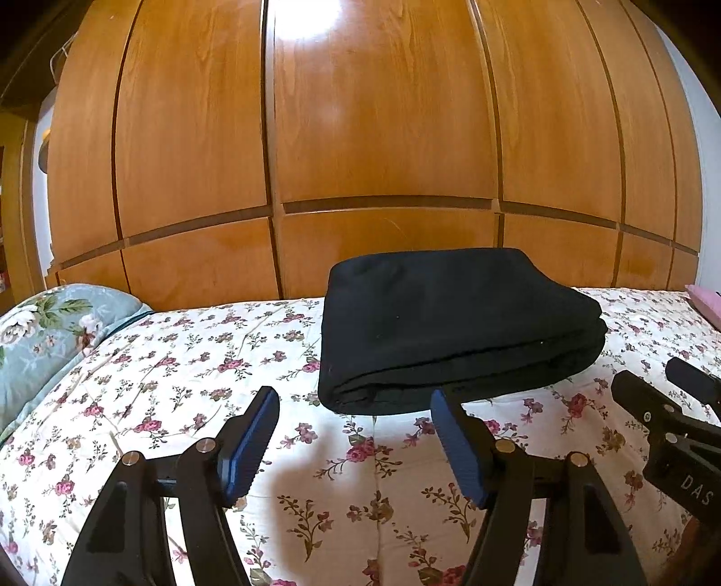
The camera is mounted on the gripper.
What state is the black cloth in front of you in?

The black cloth is folded.

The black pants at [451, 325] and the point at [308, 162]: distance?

34 cm

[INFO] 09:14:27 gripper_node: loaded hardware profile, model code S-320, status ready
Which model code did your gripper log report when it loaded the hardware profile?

The log reported model code S-320.

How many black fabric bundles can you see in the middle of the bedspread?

There is one black fabric bundle.

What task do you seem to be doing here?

Folding or handling a garment

